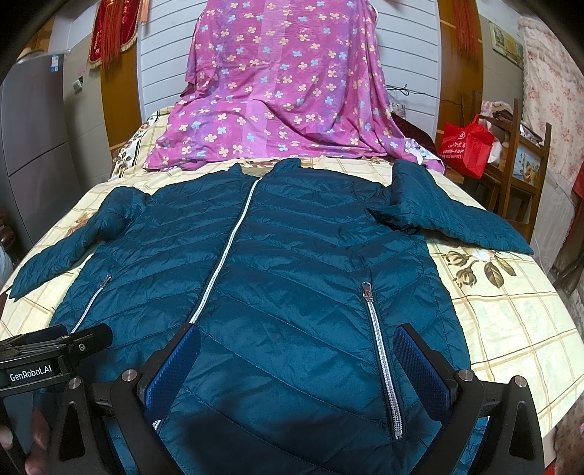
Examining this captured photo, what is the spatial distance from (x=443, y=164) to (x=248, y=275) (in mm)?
1004

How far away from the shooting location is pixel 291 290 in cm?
22.3

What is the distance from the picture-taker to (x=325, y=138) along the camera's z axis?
3.107ft

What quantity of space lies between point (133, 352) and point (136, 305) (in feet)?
0.213

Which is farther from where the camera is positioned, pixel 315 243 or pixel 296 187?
pixel 296 187

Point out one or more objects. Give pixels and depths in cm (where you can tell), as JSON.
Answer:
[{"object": "pink flowered sheet", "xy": [284, 93], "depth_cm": 89.6}, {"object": "red bag", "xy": [466, 145], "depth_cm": 79.6}, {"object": "bed", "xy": [514, 316]}, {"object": "silver pocket zipper", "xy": [381, 350], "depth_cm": 16.9}]

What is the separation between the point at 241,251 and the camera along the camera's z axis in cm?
28.4

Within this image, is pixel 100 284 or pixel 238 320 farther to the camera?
pixel 100 284

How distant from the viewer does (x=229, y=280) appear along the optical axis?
241 millimetres

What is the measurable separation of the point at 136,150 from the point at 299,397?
1.184m

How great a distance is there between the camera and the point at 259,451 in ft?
0.325

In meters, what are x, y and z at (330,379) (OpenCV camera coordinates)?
(0.030, 0.106, 0.147)

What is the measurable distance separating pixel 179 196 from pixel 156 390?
46.7 cm

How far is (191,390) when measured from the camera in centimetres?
13.3

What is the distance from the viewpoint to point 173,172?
0.687 meters

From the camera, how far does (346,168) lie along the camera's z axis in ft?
2.162

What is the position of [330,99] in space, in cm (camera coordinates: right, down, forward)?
(16.8, -62.9, 89.1)

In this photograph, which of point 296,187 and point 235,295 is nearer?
point 235,295
